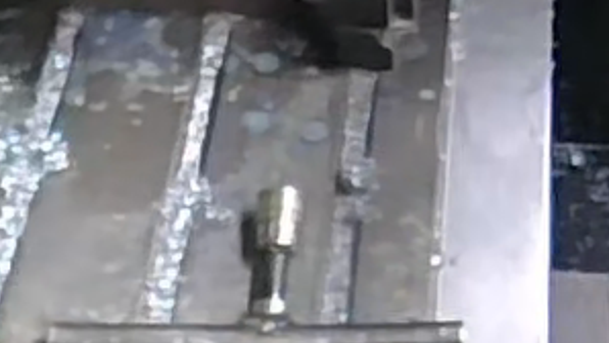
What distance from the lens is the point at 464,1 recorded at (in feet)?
3.106

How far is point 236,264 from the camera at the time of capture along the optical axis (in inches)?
30.19

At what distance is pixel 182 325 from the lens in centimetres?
73.1

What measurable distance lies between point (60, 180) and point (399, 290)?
23.0 cm

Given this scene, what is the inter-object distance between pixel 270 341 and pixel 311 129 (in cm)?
16.5

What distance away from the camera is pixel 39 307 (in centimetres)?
76.3

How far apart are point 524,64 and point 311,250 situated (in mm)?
251

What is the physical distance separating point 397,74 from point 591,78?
1.696 feet

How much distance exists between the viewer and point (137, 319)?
0.755 meters

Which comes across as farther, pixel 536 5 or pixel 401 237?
pixel 536 5

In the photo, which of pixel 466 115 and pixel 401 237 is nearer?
pixel 401 237

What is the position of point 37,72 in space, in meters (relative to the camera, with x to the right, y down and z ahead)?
(-0.183, -0.068, 0.867)

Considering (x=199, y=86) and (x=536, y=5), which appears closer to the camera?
(x=199, y=86)

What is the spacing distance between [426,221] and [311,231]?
0.072m

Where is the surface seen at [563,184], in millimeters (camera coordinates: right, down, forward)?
(261, 14, 1241)

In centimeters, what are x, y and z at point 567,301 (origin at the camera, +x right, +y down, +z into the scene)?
(22.4, 11.1, 105.1)

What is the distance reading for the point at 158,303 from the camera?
0.759 meters

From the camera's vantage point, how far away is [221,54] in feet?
2.835

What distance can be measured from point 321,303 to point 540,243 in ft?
0.551

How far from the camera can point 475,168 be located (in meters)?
0.863

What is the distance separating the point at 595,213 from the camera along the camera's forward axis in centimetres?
122.4
